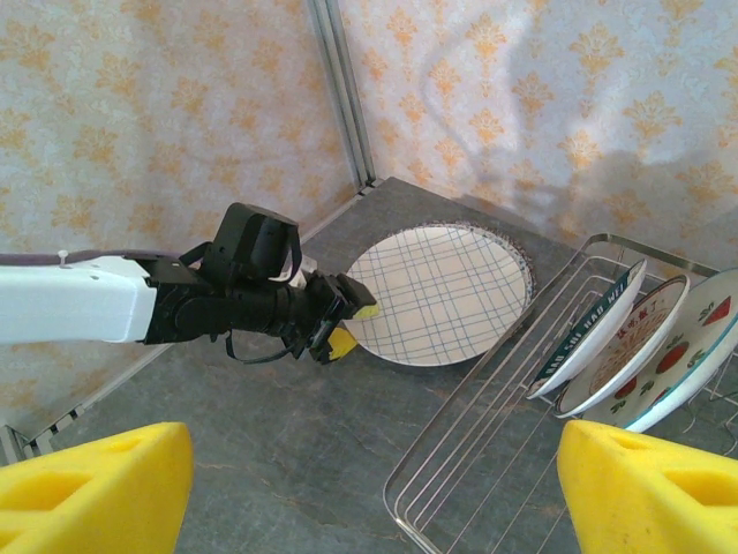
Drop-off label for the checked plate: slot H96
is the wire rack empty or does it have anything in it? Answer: It's not empty, there are a few dishes standing in it.
Relative to my fingertips, how far to the side is the dish rack @ (x=461, y=462)? Answer in a sentence. Answer: The TCP must translate sideways to align with the dish rack @ (x=461, y=462), by 9.6 centimetres to the right.
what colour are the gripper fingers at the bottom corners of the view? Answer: They're yellow.
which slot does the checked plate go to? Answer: It goes to slot H96.
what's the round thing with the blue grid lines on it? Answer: a plate
